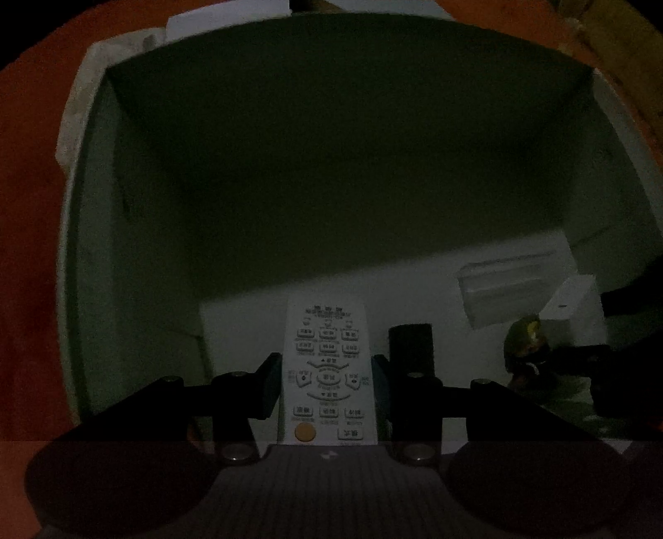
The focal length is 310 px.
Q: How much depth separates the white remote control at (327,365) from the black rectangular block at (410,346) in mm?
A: Roughly 43 mm farther from the camera.
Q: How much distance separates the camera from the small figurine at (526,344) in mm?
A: It's 188 mm away.
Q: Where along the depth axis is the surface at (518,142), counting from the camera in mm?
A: That's 240 mm.
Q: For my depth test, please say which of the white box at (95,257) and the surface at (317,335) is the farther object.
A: The surface at (317,335) is farther.
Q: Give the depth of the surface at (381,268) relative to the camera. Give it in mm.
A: About 218 mm.
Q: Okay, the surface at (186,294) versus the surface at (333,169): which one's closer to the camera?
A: The surface at (186,294) is in front.
